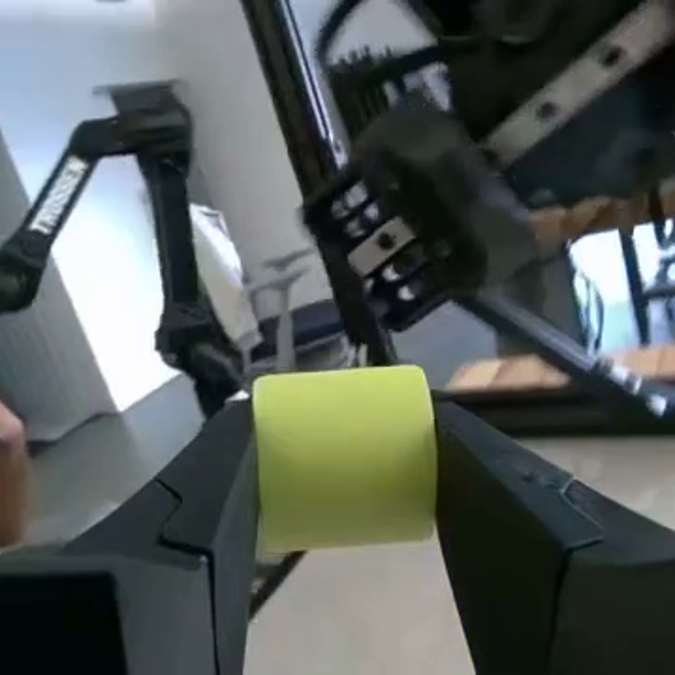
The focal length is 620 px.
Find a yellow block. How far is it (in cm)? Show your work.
Location: (346, 423)
Edge pixels: (341, 372), (352, 544)
Apparent span = √((352 − 341)² + (544 − 372)²) = 172 px
Actual span ≈ 2.8 cm
Depth = focal length × actual span ÷ apparent span = 620 × 2.8 ÷ 172 = 10.1 cm
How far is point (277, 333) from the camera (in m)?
2.232
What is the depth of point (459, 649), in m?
0.342
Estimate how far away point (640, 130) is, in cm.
18.0
